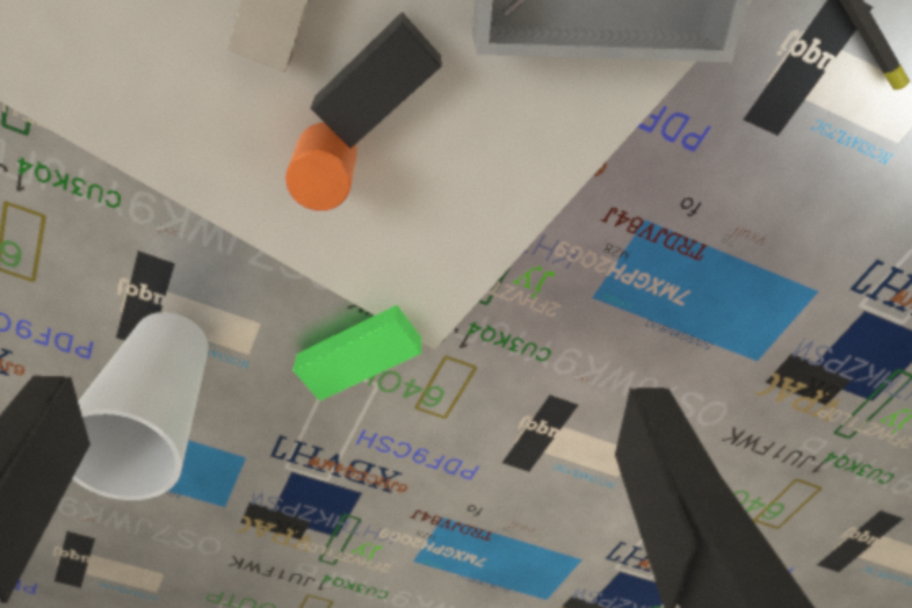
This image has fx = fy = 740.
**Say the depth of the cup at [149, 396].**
around 38.5 cm

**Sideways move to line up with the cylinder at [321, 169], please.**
left 3.2 cm

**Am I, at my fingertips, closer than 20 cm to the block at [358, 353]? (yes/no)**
no

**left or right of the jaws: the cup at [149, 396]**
left

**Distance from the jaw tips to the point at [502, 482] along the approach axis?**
around 26.8 cm

